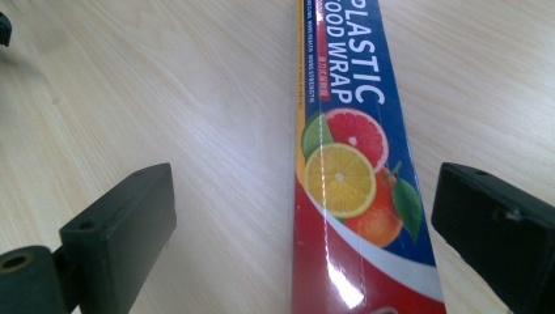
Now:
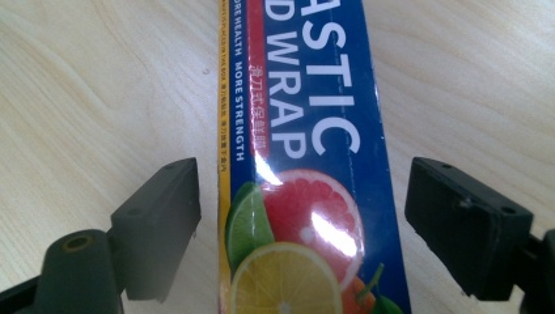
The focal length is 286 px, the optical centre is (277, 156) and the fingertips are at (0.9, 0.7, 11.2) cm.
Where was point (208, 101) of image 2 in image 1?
[271, 102]
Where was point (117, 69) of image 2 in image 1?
[207, 79]
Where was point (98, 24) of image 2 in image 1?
[197, 52]
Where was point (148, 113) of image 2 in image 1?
[227, 106]
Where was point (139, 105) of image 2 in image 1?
[221, 101]
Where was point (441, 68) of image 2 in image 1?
[439, 92]
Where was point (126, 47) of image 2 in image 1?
[214, 67]
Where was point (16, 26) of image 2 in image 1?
[141, 50]
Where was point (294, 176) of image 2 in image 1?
[345, 111]
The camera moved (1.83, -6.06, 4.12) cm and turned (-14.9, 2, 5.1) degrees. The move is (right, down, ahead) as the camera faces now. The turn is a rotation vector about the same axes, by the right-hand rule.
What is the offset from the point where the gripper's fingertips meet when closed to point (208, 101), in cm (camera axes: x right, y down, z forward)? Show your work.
Same point in image 1: (271, 102)
Lens distortion: small
With the camera's turn undone = (271, 102) rotated by (14.9, -2, -5.1) degrees = (251, 20)
Shift in y = 20 − 101 = -81 px
Pixels from centre = 20 − 156 = -136 px
Depth = (focal length × move down − pixels from centre × move ahead) / shift = (286 × (-6.06) − (-136) × 4.12) / (-81) = (-1733.16 − (-560.32)) / (-81) = -1172.84 / (-81) = 14.5 cm
Right of the camera = (x − centre x) × depth / focal length = (208 − 277) × 14.5 / 286 = -3.5 cm
Down from the camera = (y − centre y) × depth / focal length = (101 − 156) × 14.5 / 286 = -2.8 cm
From the fingertips = (right, down, depth) − fingertips = (-3.5, -2.8, 14.5) − (0.9, 0.7, 11.2) = (-4.4, -3.5, 3.3) cm
Between the fingers? no
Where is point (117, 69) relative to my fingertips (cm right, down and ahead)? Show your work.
Same point in image 1: (207, 79)
Lens distortion: small
With the camera's turn undone = (207, 79) rotated by (14.9, -2, -5.1) degrees = (177, -2)
Shift in y = -2 − 69 = -71 px
Pixels from centre = -2 − 156 = -158 px
Depth = (focal length × move down − pixels from centre × move ahead) / shift = (286 × (-6.06) − (-158) × 4.12) / (-71) = (-1733.16 − (-650.96)) / (-71) = -1082.2 / (-71) = 15.2 cm
Right of the camera = (x − centre x) × depth / focal length = (117 − 277) × 15.2 / 286 = -8.5 cm
Down from the camera = (y − centre y) × depth / focal length = (69 − 156) × 15.2 / 286 = -4.6 cm
From the fingertips = (right, down, depth) − fingertips = (-8.5, -4.6, 15.2) − (0.9, 0.7, 11.2) = (-9.4, -5.3, 4.0) cm
Between the fingers? no
